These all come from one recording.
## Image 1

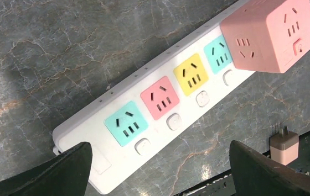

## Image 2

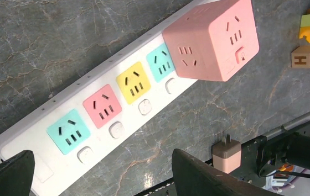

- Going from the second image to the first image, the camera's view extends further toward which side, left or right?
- left
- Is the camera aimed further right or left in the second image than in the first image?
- right
